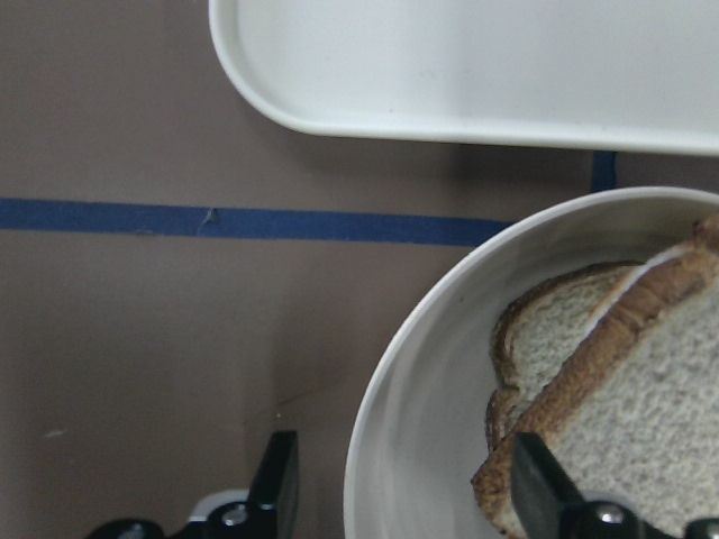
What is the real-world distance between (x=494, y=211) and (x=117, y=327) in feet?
0.45

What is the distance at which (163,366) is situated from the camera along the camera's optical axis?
7.07 inches

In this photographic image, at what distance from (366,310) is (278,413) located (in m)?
0.05

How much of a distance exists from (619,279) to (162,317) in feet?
0.49

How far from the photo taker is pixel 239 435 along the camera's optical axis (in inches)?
7.37

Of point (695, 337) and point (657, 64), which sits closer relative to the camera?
point (695, 337)

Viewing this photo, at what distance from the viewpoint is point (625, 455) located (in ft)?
0.54

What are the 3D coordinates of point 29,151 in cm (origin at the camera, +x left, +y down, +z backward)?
(10.8, -3.8, -16.6)

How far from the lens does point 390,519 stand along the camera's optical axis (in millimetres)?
180

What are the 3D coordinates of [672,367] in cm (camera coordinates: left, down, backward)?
(-9.2, 3.0, -15.9)

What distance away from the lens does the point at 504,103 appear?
17.7 cm

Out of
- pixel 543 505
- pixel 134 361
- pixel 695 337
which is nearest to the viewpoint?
pixel 543 505

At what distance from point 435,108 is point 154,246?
0.342ft

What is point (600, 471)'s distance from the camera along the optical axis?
16.4 centimetres

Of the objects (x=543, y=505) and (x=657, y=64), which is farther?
(x=657, y=64)

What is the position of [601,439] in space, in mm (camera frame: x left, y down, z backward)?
(-72, 52, -162)

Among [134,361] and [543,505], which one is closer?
[543,505]

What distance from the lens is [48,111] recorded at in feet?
0.54

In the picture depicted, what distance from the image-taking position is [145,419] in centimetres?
18.2

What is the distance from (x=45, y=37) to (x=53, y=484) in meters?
0.15

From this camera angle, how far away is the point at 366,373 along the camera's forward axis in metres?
0.19

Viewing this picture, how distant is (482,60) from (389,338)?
0.330 feet

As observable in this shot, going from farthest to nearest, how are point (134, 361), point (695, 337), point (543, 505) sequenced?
point (134, 361), point (695, 337), point (543, 505)
